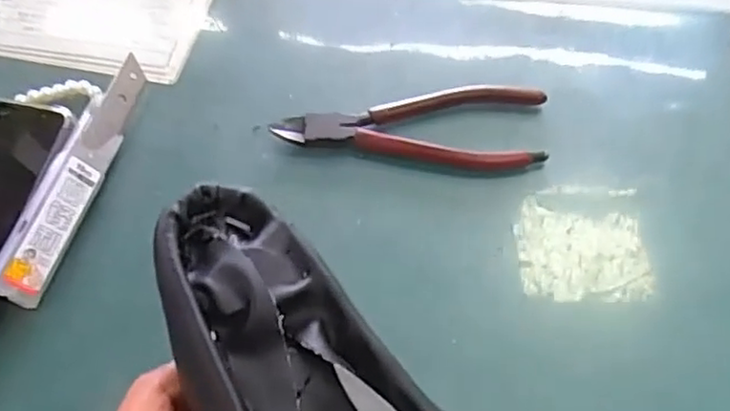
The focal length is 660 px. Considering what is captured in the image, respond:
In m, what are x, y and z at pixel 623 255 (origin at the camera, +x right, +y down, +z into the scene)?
(0.136, 0.026, 0.344)

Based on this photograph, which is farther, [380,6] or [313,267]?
[380,6]

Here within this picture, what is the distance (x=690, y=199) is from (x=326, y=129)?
0.679 feet

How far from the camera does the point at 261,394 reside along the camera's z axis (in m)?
0.198

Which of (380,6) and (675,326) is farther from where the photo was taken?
(380,6)

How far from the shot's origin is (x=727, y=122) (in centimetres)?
39.4

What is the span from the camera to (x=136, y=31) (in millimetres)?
430

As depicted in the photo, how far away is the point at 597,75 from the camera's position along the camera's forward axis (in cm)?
41.4

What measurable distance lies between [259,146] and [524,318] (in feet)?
0.572

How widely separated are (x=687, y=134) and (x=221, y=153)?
0.275 metres

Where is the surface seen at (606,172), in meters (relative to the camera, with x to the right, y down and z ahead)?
(0.137, -0.019, 0.374)

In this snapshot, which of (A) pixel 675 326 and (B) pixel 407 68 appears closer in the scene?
(A) pixel 675 326

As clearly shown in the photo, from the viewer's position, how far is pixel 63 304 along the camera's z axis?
33.7cm

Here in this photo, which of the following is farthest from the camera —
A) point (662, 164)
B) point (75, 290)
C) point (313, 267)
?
point (662, 164)

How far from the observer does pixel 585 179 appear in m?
0.370

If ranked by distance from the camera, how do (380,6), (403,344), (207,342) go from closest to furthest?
(207,342) < (403,344) < (380,6)

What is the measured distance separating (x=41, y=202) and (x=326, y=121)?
0.508ft

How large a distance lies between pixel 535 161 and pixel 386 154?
0.274 ft

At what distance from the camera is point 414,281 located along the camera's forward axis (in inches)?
12.97

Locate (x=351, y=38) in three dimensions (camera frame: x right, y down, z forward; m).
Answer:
(-0.009, -0.107, 0.425)

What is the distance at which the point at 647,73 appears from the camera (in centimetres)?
41.8

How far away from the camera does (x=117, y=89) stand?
15.21 inches

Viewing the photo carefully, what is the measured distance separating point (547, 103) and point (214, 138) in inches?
7.85
